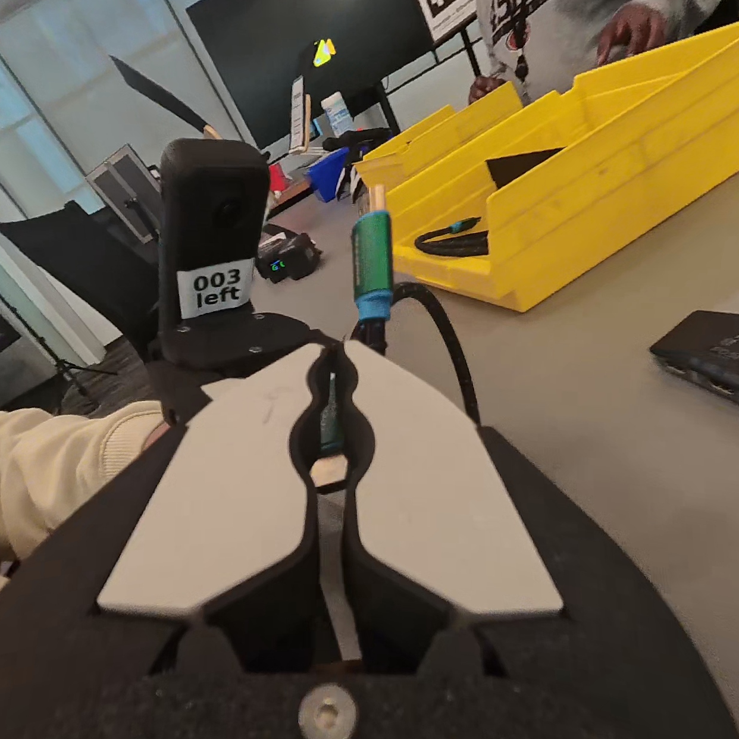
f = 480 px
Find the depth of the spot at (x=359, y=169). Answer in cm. Roughly 107.1 centimetres.
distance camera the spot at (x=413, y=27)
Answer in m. Roughly 3.546 metres.
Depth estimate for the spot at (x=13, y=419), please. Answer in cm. Roughly 38.0 centimetres.
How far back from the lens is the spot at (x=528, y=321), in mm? Roughly 393 millimetres.
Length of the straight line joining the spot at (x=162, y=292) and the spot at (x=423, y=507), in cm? Roughly 20.5 centimetres.
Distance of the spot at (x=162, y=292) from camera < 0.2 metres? No.
